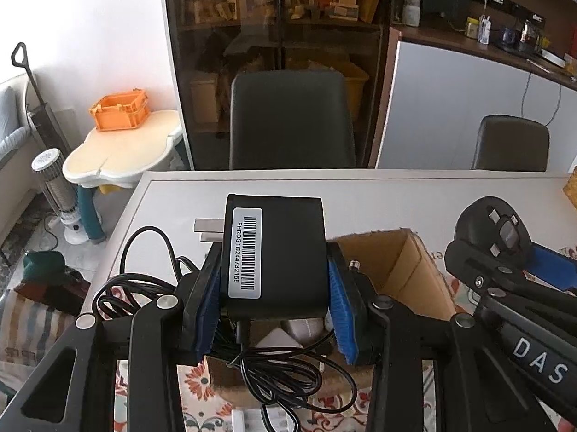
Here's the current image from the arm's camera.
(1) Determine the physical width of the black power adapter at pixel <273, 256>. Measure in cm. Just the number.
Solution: 4.0
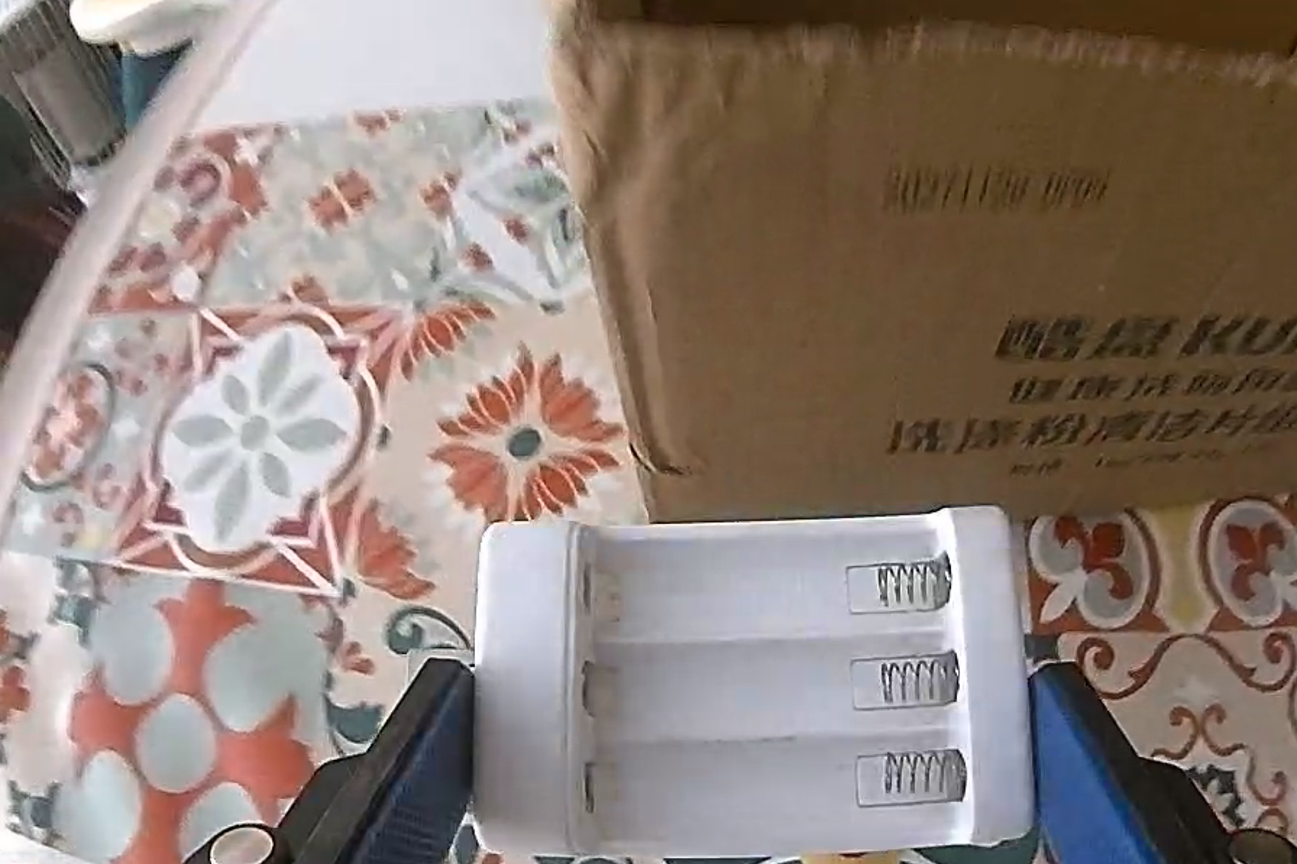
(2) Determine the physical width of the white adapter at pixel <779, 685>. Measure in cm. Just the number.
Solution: 4.5
